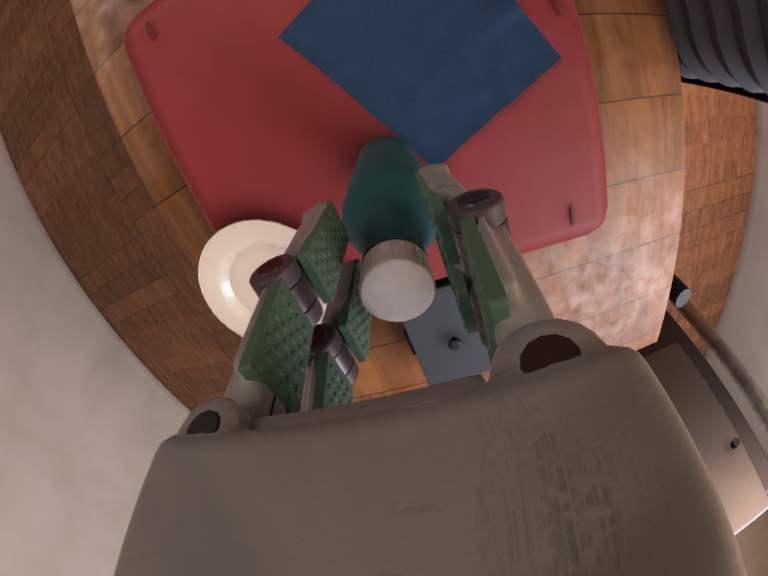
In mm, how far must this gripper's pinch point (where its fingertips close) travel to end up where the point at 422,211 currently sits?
38

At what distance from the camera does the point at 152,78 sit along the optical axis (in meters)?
0.235

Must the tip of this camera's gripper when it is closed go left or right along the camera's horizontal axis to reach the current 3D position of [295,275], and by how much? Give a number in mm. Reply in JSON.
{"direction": "left", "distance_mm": 29}

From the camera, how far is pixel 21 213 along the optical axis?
102.2 cm

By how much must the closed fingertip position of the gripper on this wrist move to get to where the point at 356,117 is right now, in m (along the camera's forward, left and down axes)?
(0.148, 0.029, -0.145)

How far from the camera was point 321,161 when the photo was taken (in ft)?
0.986

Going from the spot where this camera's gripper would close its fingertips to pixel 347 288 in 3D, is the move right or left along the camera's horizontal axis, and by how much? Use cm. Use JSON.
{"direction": "left", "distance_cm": 1.8}

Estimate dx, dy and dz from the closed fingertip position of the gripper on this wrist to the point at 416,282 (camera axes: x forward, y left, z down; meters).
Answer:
(-0.012, -0.008, 0.011)

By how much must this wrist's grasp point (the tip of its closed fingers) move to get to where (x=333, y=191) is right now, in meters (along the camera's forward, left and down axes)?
(0.190, 0.054, -0.084)

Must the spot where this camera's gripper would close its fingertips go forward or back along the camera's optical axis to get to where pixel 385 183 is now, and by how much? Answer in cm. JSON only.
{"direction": "forward", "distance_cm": 2.8}

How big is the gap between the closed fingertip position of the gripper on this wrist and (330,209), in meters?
0.032

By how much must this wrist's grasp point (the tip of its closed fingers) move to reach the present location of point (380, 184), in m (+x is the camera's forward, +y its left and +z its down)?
(0.029, 0.005, -0.038)

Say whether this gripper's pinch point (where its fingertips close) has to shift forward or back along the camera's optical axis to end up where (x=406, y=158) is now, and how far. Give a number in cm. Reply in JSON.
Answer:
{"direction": "forward", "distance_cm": 7.0}

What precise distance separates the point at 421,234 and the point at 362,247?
0.093 ft

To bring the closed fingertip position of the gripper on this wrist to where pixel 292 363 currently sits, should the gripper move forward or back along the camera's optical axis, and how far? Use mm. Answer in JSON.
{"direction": "back", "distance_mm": 51}

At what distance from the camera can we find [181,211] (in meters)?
0.402

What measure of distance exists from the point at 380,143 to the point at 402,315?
0.172 metres

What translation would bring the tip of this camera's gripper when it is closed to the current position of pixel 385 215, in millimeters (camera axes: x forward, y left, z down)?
(16, 3, -20)

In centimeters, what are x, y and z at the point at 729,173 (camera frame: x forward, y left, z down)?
(98.7, -186.2, -61.7)
